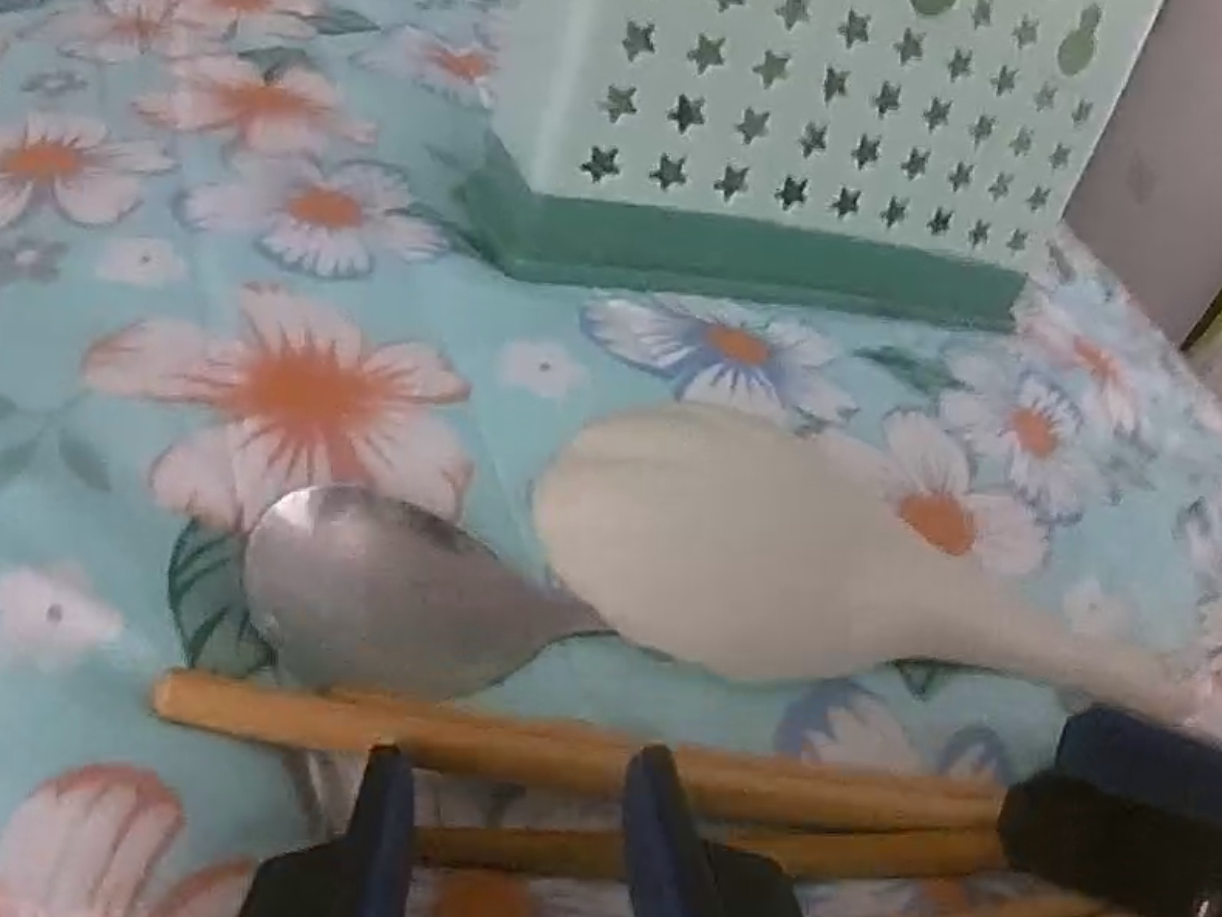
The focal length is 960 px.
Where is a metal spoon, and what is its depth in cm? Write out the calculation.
Location: (370, 593)
Edge pixels: (246, 545), (525, 664)
Size in pixels = √((525 − 246)² + (664 − 545)²) = 303 px
Physical size ≈ 4.6 cm
Depth = focal length × physical size / size in pixels = 960 × 4.6 / 303 = 14.6 cm
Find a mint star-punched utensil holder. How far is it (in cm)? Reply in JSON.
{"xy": [817, 48], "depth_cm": 19.8}
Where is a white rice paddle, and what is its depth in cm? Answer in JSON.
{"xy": [715, 537], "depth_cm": 17.3}
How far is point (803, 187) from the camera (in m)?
0.229
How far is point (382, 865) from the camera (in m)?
0.093
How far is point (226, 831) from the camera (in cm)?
10.9
